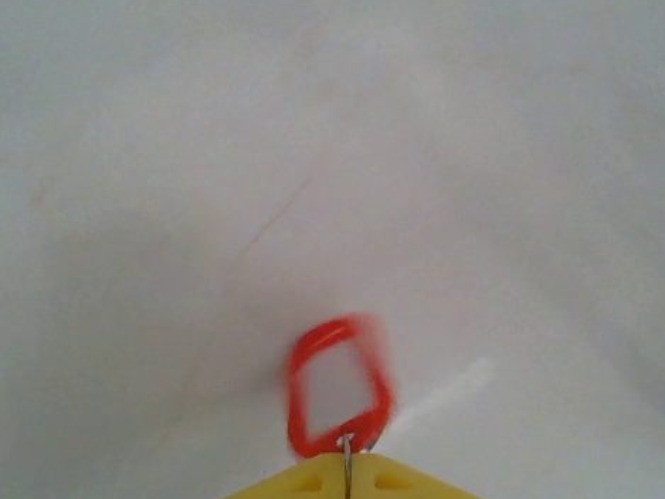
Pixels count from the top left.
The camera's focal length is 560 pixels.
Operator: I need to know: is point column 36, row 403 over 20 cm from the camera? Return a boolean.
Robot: false
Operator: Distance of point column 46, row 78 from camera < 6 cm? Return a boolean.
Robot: false
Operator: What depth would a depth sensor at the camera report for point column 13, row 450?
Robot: about 11.7 cm
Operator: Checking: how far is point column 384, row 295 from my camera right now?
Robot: about 14.6 cm
